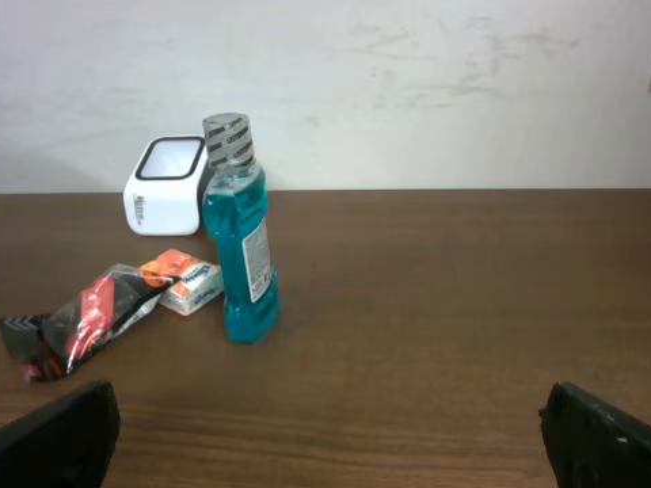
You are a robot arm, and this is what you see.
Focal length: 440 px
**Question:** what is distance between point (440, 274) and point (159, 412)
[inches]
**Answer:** 11

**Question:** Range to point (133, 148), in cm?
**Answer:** 64

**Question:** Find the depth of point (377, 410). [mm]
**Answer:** 297

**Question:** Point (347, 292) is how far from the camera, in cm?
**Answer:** 42

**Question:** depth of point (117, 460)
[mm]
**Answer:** 274

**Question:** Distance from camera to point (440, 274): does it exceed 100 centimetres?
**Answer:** no

